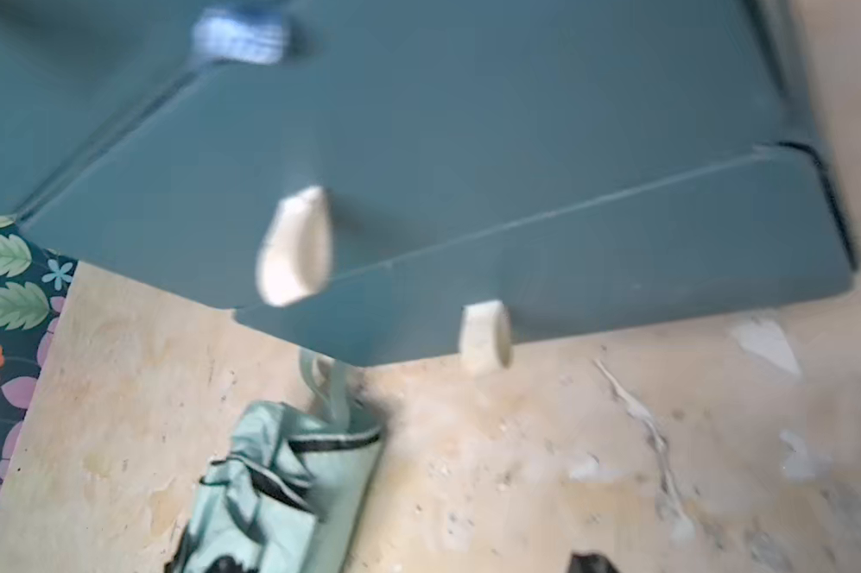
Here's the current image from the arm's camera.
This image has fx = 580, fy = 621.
- Distance between the umbrella at (298, 496) and the white handle at (296, 244) please
[cm]
- 12.6 cm
- I'm curious how wide the white handle at (296, 244) is. [cm]
- 1.5 cm
- how long is the white handle at (296, 244) actually, not in the image
[cm]
- 2.4 cm
- Which of the white handle at (296, 244) and the umbrella at (298, 496) is at the front, depth-wise?
- The white handle
